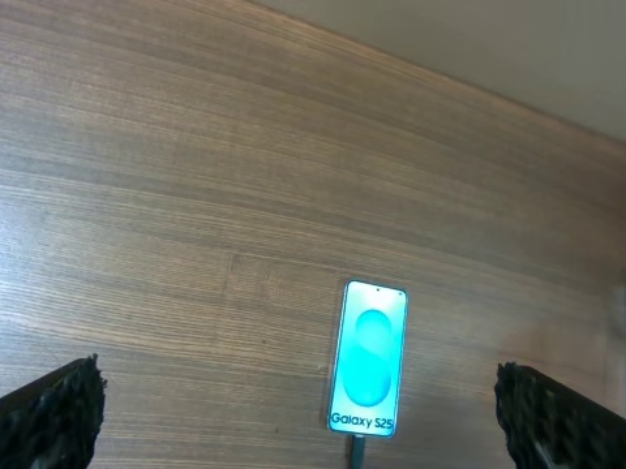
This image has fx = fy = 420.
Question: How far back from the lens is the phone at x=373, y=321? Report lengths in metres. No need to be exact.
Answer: 0.43 metres.

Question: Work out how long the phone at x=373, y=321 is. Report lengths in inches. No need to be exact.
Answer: 6 inches.

